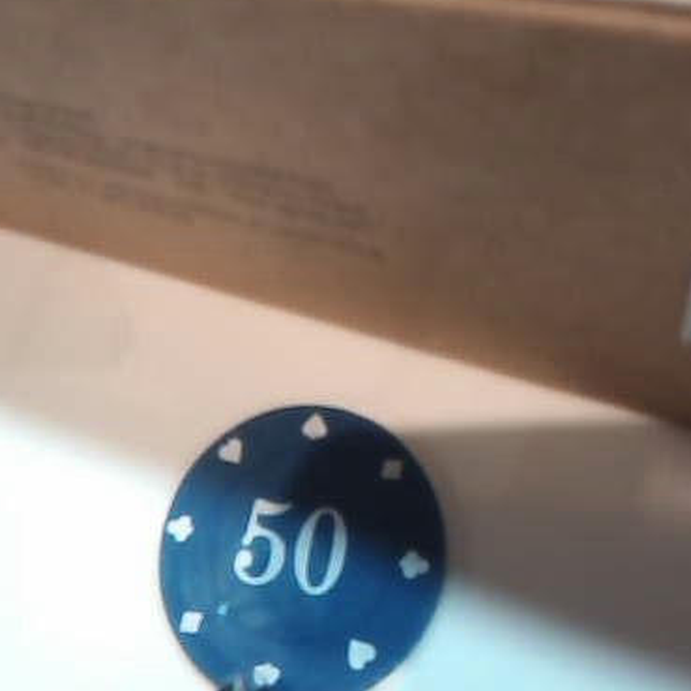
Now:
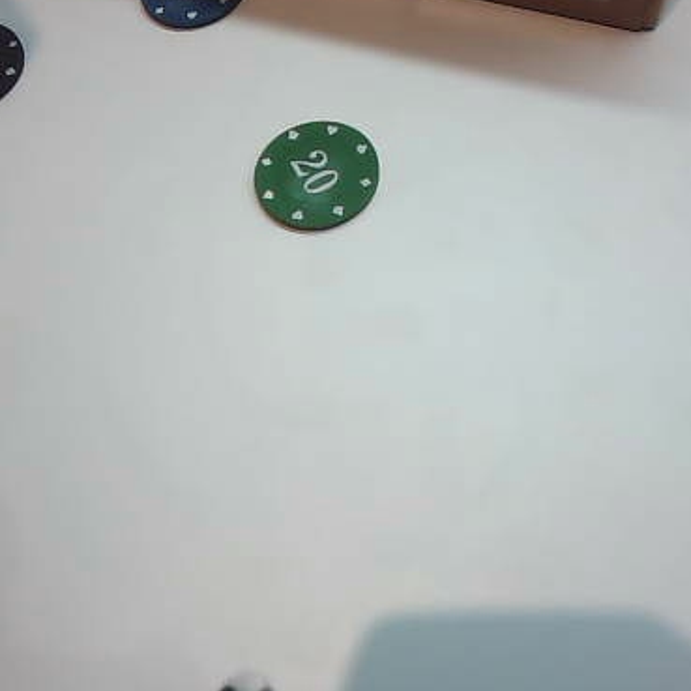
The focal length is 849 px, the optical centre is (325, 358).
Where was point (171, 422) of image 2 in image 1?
out of view
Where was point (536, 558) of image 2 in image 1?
out of view
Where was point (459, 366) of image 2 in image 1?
out of view
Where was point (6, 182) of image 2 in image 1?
out of view
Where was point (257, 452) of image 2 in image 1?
out of view
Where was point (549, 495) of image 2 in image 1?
out of view
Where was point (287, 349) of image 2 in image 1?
out of view
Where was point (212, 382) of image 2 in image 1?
out of view
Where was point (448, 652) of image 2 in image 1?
out of view
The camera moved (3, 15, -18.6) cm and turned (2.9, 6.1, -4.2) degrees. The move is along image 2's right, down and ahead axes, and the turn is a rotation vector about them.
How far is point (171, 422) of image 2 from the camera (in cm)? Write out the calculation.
Same point in image 1: out of view, so can't triangulate
Estimated depth ≈ 23.8 cm
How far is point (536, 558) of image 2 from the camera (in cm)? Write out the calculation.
Same point in image 1: out of view, so can't triangulate
Estimated depth ≈ 21.0 cm
